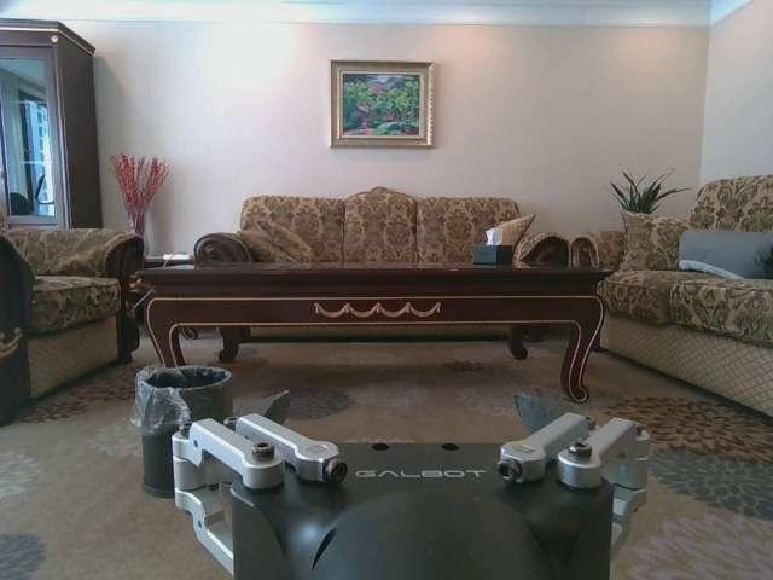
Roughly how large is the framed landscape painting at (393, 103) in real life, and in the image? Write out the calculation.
Physical size ≈ 75.9 cm
Edges: (332, 103), (431, 103)
Size in pixels = 431 - 332 = 99 px
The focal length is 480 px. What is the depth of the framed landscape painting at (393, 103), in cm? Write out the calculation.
Distance = focal length * physical size / size in pixels = 480 * 75.9 / 99 = 368.0 cm
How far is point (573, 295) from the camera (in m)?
1.725
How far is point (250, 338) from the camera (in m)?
2.845
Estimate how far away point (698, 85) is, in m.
3.696
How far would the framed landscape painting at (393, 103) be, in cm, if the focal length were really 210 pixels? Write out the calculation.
Distance = focal length * physical size / size in pixels = 210 * 75.9 / 99 = 161.0 cm
